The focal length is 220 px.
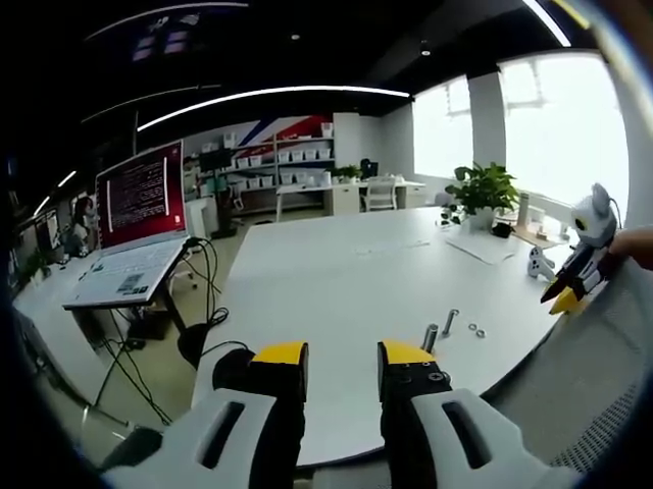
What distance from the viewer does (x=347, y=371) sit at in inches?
12.13

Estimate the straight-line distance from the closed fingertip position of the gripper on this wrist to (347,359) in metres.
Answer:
0.253

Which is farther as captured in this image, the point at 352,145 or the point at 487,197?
the point at 352,145

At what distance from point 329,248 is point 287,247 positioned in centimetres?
17.5

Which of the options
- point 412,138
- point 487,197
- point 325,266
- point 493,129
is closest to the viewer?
point 325,266

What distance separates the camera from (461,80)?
2.475 m

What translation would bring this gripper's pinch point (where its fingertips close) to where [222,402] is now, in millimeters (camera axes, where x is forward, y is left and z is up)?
(-73, 37, -3)

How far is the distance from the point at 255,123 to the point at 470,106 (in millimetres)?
5250

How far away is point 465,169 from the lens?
3.137ft

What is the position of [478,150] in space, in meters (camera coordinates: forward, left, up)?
(2.631, -2.177, 1.529)

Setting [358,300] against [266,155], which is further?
[266,155]

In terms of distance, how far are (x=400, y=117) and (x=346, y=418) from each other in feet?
19.567

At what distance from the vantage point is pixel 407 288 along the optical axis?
1.733 feet

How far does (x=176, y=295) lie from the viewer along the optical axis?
6.436ft

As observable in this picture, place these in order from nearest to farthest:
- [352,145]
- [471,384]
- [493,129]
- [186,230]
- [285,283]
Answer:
[471,384]
[186,230]
[285,283]
[493,129]
[352,145]

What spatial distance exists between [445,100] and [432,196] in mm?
2046

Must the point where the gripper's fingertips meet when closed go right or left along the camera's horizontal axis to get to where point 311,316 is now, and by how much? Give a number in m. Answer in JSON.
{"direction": "left", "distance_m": 0.058}

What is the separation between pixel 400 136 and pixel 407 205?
2.671 m

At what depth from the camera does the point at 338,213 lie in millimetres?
3261

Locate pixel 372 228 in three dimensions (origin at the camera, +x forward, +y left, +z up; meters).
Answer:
(1.032, -0.160, 0.090)

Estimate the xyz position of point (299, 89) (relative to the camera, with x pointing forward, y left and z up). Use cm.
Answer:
(380.4, 90.0, 353.4)

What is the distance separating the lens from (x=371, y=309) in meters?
0.463

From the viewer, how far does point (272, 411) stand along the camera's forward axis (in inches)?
2.09

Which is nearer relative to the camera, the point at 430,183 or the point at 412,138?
the point at 430,183

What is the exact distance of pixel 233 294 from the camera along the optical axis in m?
0.529

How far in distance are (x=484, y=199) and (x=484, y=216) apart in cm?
9.5

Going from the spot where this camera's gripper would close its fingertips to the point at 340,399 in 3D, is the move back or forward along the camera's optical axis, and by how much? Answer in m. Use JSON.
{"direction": "forward", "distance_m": 0.132}
